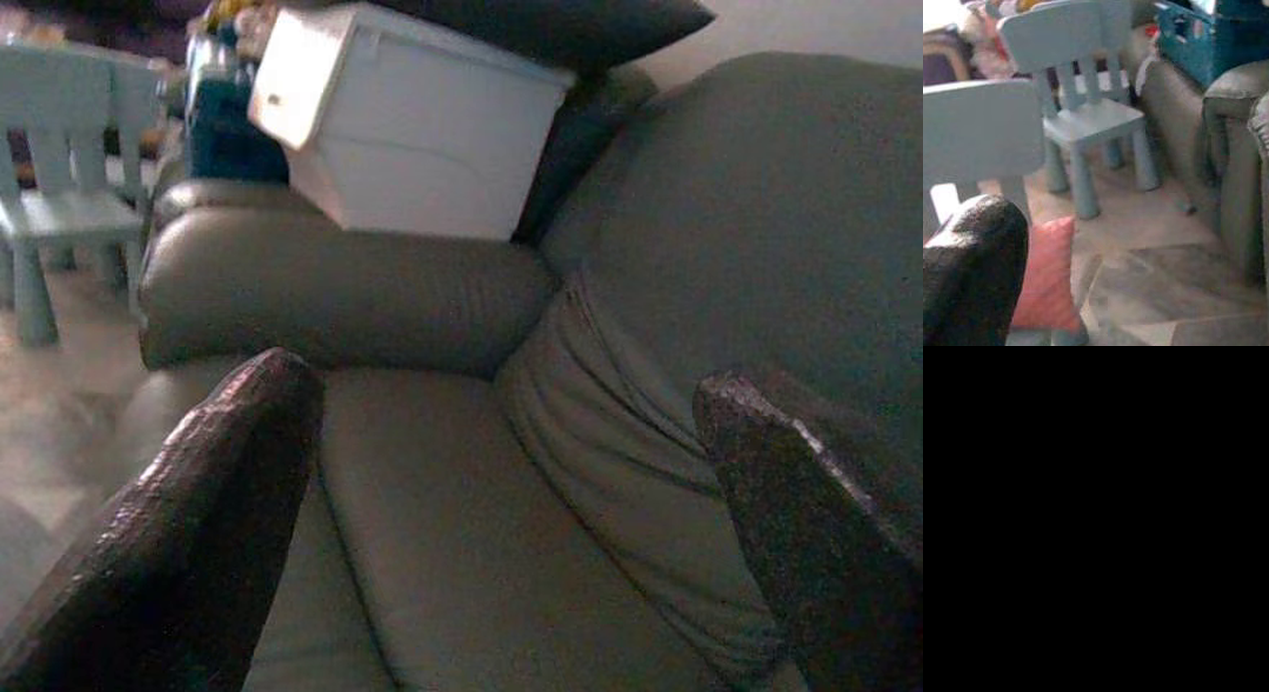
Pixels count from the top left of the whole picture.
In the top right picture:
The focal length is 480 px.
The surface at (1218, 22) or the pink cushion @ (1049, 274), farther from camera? the surface at (1218, 22)
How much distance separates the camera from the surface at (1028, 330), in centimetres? about 78.8 cm
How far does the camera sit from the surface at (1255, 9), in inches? about 39.3 in
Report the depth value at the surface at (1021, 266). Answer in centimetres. about 10.1 cm
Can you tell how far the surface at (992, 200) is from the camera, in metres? about 0.098 m
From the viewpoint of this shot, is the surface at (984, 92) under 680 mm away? no
